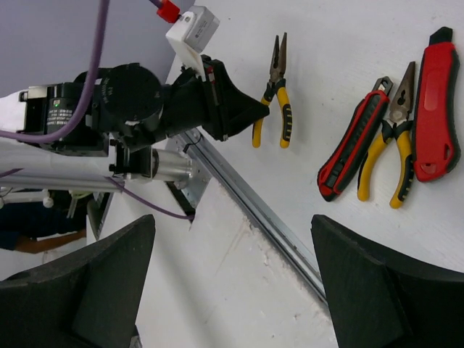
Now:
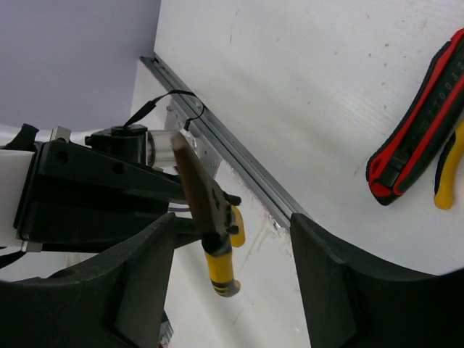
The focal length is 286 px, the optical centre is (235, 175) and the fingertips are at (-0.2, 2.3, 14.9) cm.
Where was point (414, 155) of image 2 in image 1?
[345, 165]
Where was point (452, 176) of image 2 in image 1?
[367, 178]
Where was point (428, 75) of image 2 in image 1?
[353, 117]
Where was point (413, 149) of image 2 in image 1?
[345, 162]
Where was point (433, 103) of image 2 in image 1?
[356, 134]
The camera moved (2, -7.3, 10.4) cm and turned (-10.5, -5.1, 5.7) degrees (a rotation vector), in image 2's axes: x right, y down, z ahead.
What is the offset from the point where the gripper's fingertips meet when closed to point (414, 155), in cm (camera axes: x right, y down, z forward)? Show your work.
Match in image 1: (345, 165)
Lens distortion: small
Without the rotation = (345, 165) rotated by (10.5, 5.1, -5.7) degrees = (375, 97)
Disparity in y = 97 - 155 = -58 px
Pixels from centre = 97 - 175 = -78 px
Depth = (focal length × move down - pixels from centre × move ahead) / disparity = (286 × (-7.3) - (-78) × 10.4) / (-58) = (-2087.8 - (-811.2)) / (-58) = -1276.6 / (-58) = 22.0 cm
Right of the camera ≈ 13.9 cm
Down from the camera ≈ -1.6 cm
From the fingertips = (right, down, depth) - fingertips = (13.9, -1.6, 22.0) - (-0.2, 2.3, 14.9) = (14.1, -3.9, 7.1) cm
Between the fingers? no
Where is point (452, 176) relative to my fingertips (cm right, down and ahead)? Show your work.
Match in image 1: (367, 178)
Lens distortion: small
Without the rotation = (367, 178) rotated by (10.5, 5.1, -5.7) degrees = (399, 109)
Disparity in y = 109 - 176 = -67 px
Pixels from centre = 109 - 175 = -66 px
Depth = (focal length × move down - pixels from centre × move ahead) / disparity = (286 × (-7.3) - (-66) × 10.4) / (-67) = (-2087.8 - (-686.4)) / (-67) = -1401.4 / (-67) = 20.9 cm
Right of the camera ≈ 16.1 cm
Down from the camera ≈ 0.0 cm
From the fingertips = (right, down, depth) - fingertips = (16.1, 0.0, 20.9) - (-0.2, 2.3, 14.9) = (16.3, -2.3, 6.0) cm
Between the fingers? no
